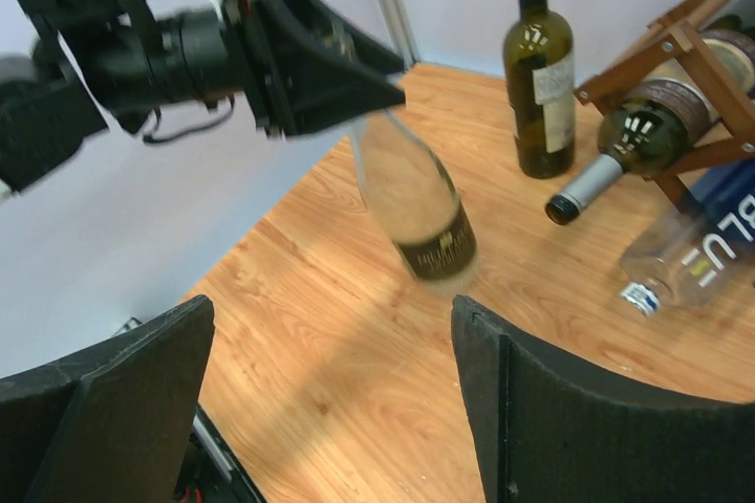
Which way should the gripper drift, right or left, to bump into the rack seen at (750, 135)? Right.
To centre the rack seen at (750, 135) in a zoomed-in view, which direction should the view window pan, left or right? Right.
